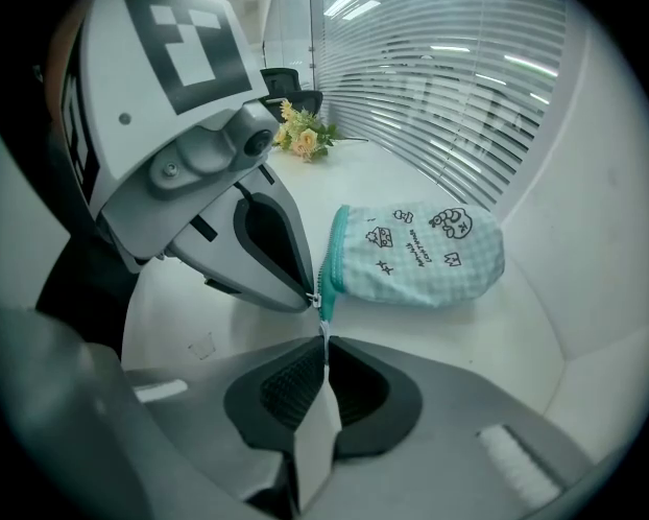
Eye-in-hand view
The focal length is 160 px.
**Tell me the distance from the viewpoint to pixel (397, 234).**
16.5 cm

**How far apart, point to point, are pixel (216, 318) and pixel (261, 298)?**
8.7 cm

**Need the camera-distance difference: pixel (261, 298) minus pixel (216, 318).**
-3.8 cm

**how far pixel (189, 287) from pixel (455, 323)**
31.1 cm

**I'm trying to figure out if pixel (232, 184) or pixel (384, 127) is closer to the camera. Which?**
pixel (232, 184)

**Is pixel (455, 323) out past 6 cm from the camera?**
yes

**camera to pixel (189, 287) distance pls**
16.2 cm

